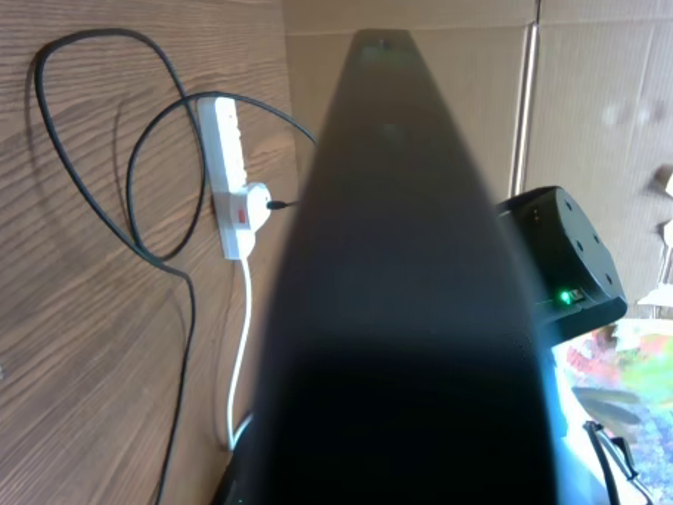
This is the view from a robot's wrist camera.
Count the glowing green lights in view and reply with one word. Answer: One
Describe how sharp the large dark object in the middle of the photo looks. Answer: It looks blurry and out of focus.
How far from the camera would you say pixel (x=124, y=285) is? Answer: Approx. 416 millimeters
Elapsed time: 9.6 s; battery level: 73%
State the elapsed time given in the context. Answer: The elapsed time is 9.6 s.
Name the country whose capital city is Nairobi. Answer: Kenya
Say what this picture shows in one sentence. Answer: A large dark, blurry object fills the middle of the view, with a white power strip and a looped black cable on a wood-grain surface to the left and cardboard and a black socket unit to the right.
